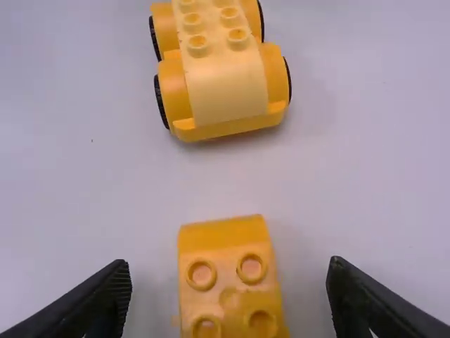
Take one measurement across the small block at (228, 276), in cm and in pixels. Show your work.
Actual size: about 3.0 cm
Edge pixels: (178, 278), (277, 276)
Apparent size = sqrt((277 - 178)^2 + (278 - 276)^2) = 99 px
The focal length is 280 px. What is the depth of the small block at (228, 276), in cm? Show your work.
Depth = focal length * actual size / apparent size = 280 * 3.0 / 99 = 8.5 cm
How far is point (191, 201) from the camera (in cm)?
12.3
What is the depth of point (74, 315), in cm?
6.2
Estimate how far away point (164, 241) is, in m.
0.12
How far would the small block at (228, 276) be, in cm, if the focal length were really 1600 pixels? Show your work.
Depth = focal length * actual size / apparent size = 1600 * 3.0 / 99 = 48.5 cm
